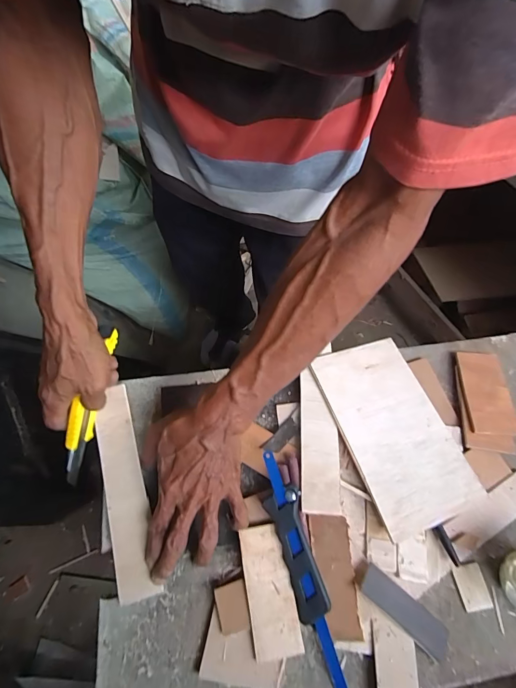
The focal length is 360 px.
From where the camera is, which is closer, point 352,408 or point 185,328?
point 352,408

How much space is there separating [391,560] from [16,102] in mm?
520

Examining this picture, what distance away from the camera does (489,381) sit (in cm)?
45.8

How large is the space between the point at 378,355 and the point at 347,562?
24.5 cm

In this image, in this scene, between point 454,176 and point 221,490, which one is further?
point 221,490

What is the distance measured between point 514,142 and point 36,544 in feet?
3.55

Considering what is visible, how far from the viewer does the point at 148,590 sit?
0.35m

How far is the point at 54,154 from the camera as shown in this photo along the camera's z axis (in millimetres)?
284

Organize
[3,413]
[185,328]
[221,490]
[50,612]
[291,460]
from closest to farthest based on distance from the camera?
[221,490] → [291,460] → [3,413] → [50,612] → [185,328]

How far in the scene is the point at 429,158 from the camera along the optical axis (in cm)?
19.1

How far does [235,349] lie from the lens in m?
1.11

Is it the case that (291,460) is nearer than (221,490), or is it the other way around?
(221,490)

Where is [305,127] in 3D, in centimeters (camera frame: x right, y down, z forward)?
(4.6, -20.9, 34.5)

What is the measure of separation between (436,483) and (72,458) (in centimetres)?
39.3

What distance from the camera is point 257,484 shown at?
0.40 metres

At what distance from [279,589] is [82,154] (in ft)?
1.44

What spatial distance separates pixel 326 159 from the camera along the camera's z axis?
1.308ft

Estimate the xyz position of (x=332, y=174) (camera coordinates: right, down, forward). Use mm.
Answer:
(85, -194, 408)

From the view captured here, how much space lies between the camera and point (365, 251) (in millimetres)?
245

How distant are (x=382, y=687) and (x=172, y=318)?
924 millimetres

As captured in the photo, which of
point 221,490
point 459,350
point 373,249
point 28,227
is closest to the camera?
point 373,249

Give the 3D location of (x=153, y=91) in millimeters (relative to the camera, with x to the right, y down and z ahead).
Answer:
(-113, -272, 384)

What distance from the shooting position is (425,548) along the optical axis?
1.227 ft
